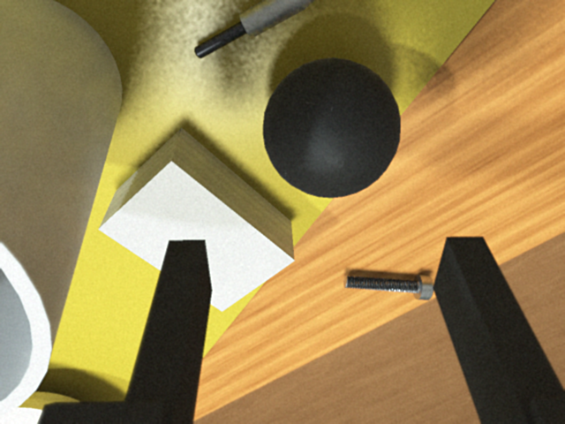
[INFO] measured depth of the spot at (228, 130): 17.1 cm
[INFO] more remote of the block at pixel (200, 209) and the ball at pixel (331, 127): The block
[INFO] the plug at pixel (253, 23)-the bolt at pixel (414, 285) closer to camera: The plug
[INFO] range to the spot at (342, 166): 13.1 cm
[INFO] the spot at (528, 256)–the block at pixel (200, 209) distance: 108.3 cm
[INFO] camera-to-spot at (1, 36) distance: 10.4 cm
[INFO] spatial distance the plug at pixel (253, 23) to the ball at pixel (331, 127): 4.3 cm
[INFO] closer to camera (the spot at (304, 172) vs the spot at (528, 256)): The spot at (304, 172)
